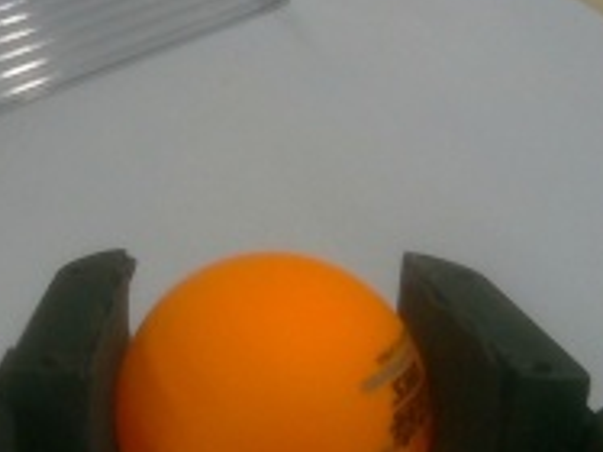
Ranking the point at (130, 166) and the point at (166, 398) by distance from the camera, which comes out farther? Looks like the point at (130, 166).
How far away does the point at (436, 188) sit from the point where this was shot, in cm? Looks like 24.8 centimeters.
How far is the point at (27, 276) from where the picture was taken, in cm? Looks like 20.2 centimeters.
Please tell me the depth of the point at (95, 111) as seen from the camera. In cm, please. Approximately 25.0 centimeters.
Work out how far the point at (572, 1) is from the camera's viewpoint. In cm, please. Close to 33.1 centimeters.
